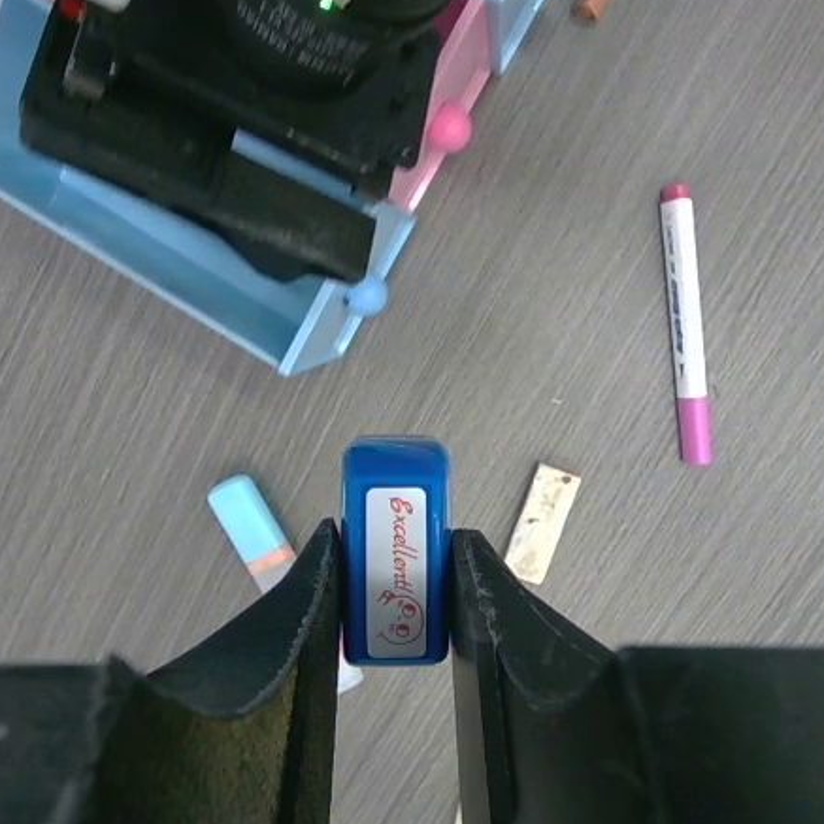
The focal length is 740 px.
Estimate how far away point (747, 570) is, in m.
0.343
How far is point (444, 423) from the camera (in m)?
0.352
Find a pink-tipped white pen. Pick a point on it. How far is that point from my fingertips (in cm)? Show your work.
Where the fingertips would meet: pixel (403, 534), depth ≈ 14.9 cm
Pink-tipped white pen: pixel (675, 198), depth ≈ 31.8 cm
Ahead = object depth − fingertip depth = 31.8 − 14.9 = 16.9 cm
Right of the fingertips ≈ 11.4 cm
Down from the fingertips ≈ -12.4 cm
Distance = √(ahead² + right² + down²) = √(16.9² + 11.4² + (-12.4)²) = 23.9 cm
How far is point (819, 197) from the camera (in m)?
0.319
